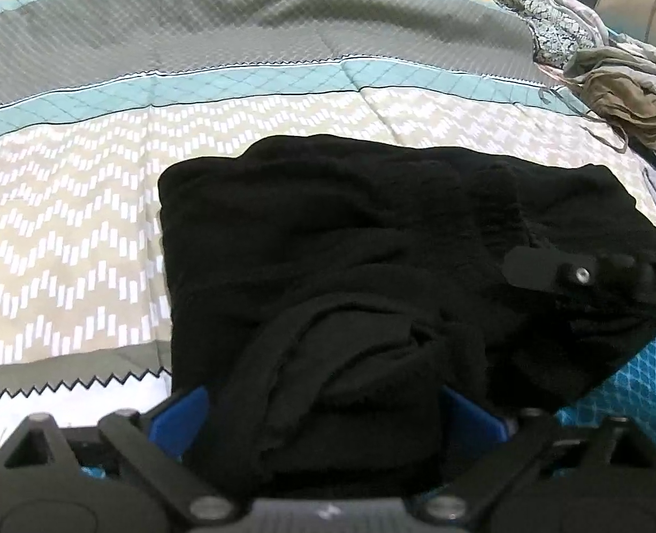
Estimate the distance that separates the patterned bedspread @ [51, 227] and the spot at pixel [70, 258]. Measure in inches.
1.5in
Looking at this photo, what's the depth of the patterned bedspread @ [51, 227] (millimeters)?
235mm
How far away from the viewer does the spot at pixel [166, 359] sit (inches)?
7.5in
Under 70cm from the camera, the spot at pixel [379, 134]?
yes
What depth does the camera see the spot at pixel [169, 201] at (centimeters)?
20.6cm
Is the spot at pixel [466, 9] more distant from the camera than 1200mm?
no
